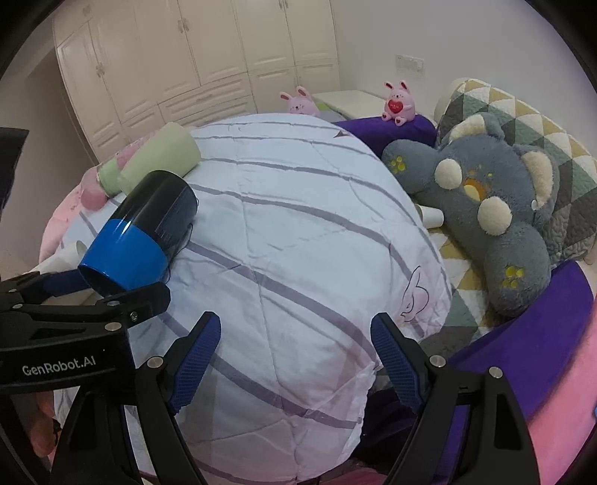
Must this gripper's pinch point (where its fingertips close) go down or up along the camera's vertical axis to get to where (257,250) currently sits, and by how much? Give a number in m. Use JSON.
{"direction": "up", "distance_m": 0.040}

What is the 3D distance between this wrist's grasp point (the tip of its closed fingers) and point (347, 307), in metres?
0.03

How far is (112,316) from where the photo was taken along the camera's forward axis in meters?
0.07

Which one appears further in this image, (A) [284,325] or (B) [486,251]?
(B) [486,251]

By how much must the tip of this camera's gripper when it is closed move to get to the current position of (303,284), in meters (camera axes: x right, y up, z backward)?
(0.004, 0.019, -0.010)

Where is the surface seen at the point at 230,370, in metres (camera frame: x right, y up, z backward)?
(-0.035, -0.062, -0.111)

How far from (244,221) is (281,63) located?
194.5cm

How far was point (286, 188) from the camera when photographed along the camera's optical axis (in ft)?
0.68

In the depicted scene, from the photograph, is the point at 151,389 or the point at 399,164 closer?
the point at 151,389

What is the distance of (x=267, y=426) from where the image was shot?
99 millimetres

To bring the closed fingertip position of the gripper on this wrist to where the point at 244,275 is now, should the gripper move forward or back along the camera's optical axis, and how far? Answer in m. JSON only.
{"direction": "forward", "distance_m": 0.021}

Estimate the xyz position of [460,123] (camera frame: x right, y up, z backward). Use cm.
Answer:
(49.7, 39.7, -46.8)

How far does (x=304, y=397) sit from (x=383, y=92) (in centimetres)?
164.7

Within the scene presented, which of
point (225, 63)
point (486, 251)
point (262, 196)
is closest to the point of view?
point (262, 196)

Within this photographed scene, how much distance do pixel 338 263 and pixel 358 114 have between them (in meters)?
1.14

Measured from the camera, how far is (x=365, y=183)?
19.7 cm

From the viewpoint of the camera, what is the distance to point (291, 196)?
19.7cm

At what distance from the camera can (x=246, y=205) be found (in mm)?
200

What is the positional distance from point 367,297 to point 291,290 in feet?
0.15

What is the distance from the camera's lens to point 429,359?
0.234ft

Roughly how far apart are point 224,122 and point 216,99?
1.55 metres

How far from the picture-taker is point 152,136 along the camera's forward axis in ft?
0.76

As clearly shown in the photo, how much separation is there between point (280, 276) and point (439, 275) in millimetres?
153

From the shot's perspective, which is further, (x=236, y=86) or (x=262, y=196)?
(x=236, y=86)

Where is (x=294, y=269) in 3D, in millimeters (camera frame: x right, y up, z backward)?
(0, -8, -147)

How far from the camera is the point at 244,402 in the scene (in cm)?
10.2

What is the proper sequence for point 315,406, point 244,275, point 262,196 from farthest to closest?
1. point 262,196
2. point 244,275
3. point 315,406
